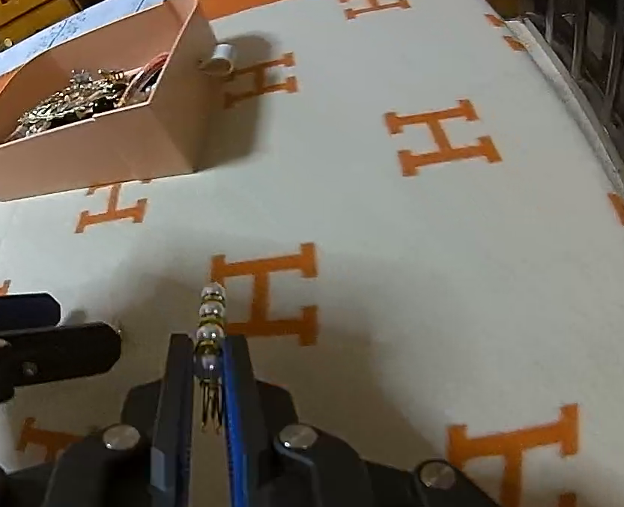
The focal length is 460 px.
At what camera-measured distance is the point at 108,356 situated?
0.484ft

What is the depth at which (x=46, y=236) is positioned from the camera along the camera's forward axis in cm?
23.2

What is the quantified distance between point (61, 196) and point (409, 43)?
0.761 feet

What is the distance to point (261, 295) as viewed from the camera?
179 millimetres

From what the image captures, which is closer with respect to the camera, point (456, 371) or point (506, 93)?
point (456, 371)

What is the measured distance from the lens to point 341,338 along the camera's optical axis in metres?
0.161

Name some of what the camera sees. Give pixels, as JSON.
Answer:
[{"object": "beaded hairpin", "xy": [209, 319]}]

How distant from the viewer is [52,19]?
104.6 centimetres

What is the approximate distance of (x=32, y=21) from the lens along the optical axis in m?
1.034

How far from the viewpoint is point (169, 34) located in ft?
0.951

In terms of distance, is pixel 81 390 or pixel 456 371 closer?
pixel 456 371

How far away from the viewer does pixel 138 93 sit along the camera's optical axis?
272 mm

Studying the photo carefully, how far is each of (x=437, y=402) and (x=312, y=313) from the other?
0.057 metres

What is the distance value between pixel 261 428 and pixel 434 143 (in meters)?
0.160

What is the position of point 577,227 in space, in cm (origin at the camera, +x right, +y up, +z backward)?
(10.7, 0.8, -16.0)

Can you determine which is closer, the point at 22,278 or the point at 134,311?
the point at 134,311

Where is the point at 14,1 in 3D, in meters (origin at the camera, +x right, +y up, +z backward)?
(-0.822, 0.739, -0.969)
